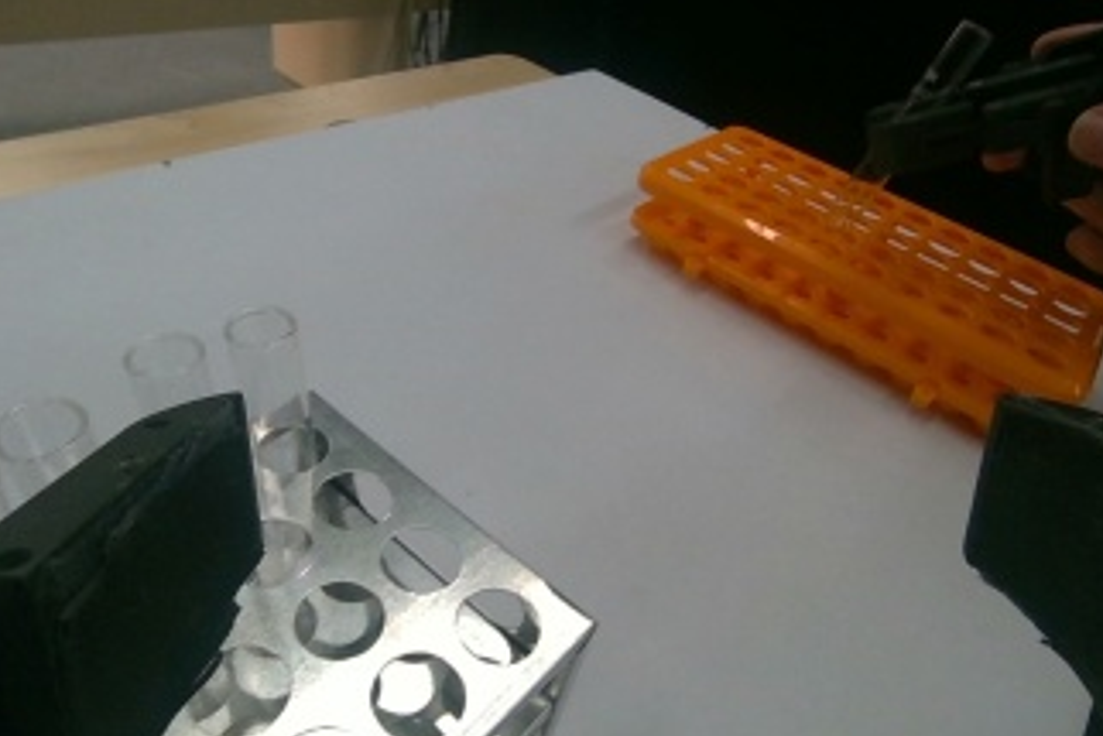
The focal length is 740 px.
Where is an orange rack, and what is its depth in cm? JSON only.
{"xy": [953, 313], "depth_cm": 36.2}
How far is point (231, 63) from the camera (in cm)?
214.1
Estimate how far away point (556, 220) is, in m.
0.448
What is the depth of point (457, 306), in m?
0.367
